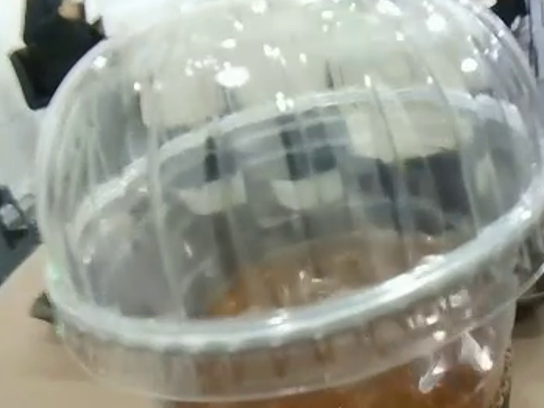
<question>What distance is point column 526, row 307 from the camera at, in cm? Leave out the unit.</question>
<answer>31.4</answer>
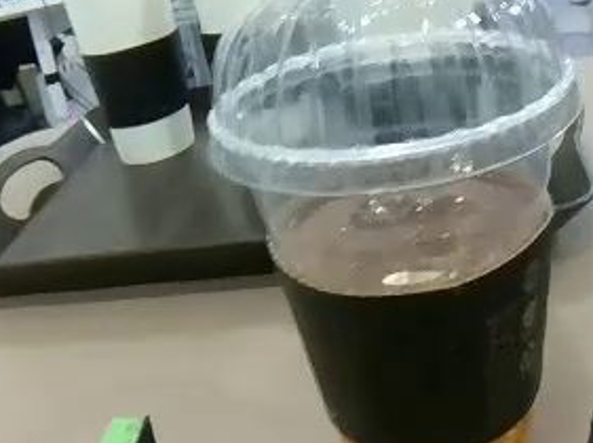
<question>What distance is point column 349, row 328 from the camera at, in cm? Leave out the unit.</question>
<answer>18.2</answer>
